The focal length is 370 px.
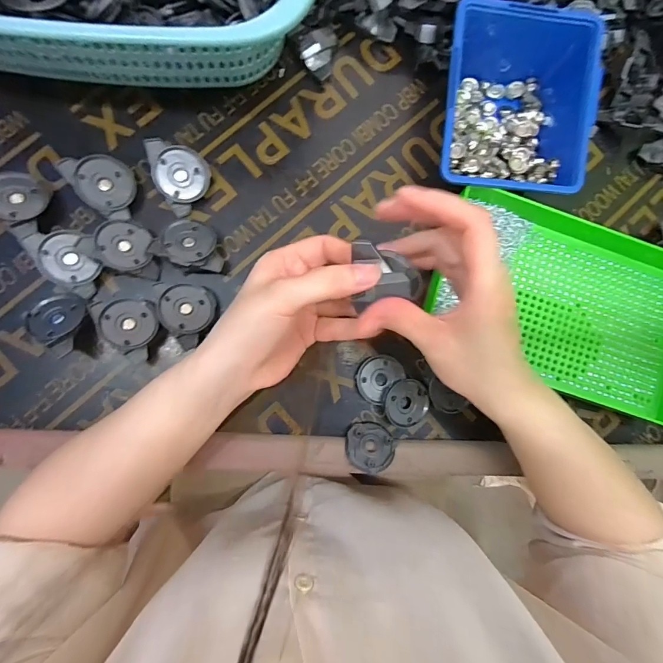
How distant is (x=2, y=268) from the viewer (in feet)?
1.029

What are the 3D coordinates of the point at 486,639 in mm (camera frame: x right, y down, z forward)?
(95, 187, 228)

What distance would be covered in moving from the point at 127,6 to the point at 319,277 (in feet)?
0.889

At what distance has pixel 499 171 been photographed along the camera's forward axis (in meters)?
0.336

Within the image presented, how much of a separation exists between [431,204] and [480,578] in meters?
0.254

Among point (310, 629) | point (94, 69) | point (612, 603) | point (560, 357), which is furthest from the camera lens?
point (560, 357)

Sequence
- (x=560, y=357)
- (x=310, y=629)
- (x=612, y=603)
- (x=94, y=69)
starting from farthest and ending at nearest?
(x=560, y=357), (x=94, y=69), (x=612, y=603), (x=310, y=629)

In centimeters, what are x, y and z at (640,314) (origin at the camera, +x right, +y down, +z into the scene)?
(28.8, -1.6, 34.9)

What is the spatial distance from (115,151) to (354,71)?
228 mm

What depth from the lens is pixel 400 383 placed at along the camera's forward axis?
33.2 centimetres

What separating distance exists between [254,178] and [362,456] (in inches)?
10.30

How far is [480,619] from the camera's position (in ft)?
0.781

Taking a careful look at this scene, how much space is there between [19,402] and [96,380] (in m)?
0.065

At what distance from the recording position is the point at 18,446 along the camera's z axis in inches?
12.08

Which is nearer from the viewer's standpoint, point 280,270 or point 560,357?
point 280,270

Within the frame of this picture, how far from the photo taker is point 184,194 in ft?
1.032

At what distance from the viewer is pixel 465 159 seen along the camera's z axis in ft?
1.096

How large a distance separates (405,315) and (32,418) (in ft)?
1.041

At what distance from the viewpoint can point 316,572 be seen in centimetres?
27.4

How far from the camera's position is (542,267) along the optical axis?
1.123 ft

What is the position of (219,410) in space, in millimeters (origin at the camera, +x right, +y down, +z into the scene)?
(-74, 52, 248)

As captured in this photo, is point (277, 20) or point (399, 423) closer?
point (277, 20)

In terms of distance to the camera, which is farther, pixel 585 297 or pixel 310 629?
pixel 585 297
